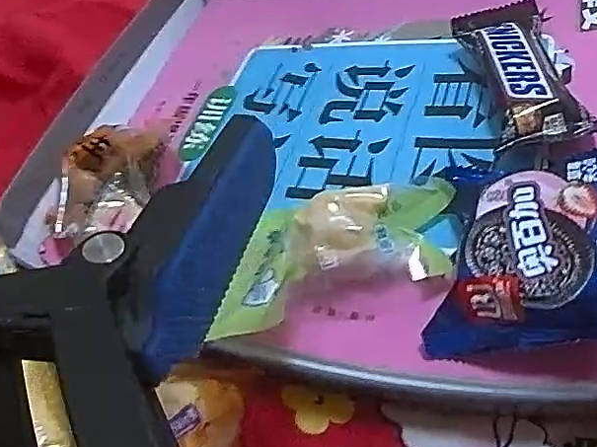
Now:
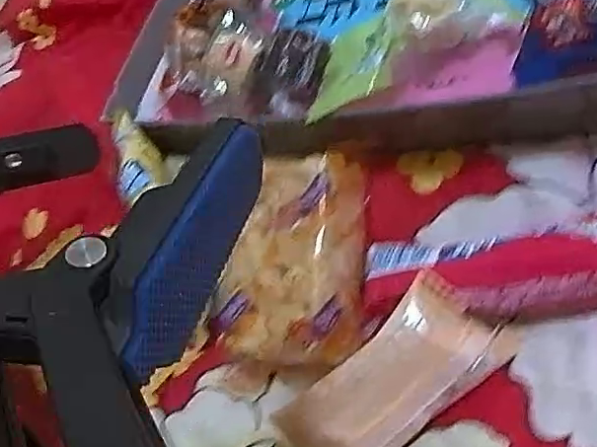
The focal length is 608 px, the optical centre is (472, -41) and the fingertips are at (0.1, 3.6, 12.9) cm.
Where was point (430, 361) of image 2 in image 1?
out of view
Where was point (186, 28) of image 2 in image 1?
[75, 168]
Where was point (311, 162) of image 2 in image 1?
[182, 388]
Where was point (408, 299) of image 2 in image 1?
out of view
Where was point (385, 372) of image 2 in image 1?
out of view
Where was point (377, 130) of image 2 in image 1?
[260, 365]
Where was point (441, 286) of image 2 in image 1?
out of view
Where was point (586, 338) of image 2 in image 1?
out of view
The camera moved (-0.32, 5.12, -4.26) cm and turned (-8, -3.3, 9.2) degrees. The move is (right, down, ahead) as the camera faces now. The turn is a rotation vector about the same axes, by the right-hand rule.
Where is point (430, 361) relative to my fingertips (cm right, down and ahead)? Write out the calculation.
Same point in image 1: out of view, so can't triangulate
Depth by eye ≈ 14.4 cm
Right of the camera ≈ -1.2 cm
Down from the camera ≈ 11.3 cm
Offset = (right, down, depth) - fingertips = (-1.2, 11.3, 14.4) - (0.1, 3.6, 12.9) = (-1.3, 7.7, 1.5) cm
Is that point where the fingertips would close? no
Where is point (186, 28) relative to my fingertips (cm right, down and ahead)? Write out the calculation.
Same point in image 1: (75, 168)
Lens distortion: too large to triangulate
Depth by eye ≈ 27.4 cm
Right of the camera ≈ -14.1 cm
Down from the camera ≈ 3.4 cm
Offset = (right, down, depth) - fingertips = (-14.1, 3.4, 27.4) - (0.1, 3.6, 12.9) = (-14.2, -0.2, 14.5) cm
Is that point where the fingertips would close? no
